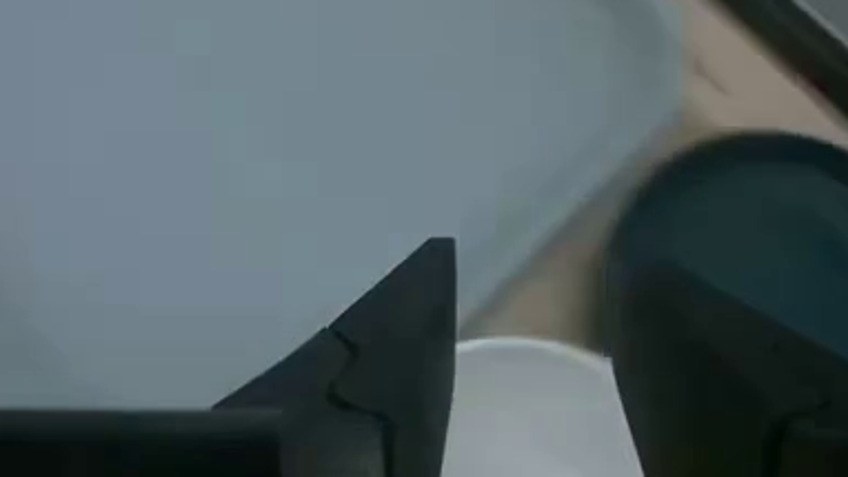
| fingertips to the bowl at pixel (513, 447) along approach axis | 0.13 meters |
| gripper lateral delta to the plate at pixel (815, 269) | 0.15 meters to the right |
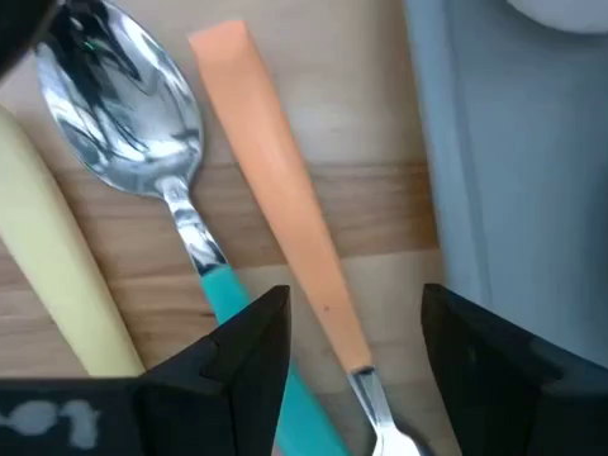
| fingertips to the shiny metal spoon along approach axis | 0.03 meters |
| gripper lateral delta to the pale yellow handle | 0.10 meters to the left |
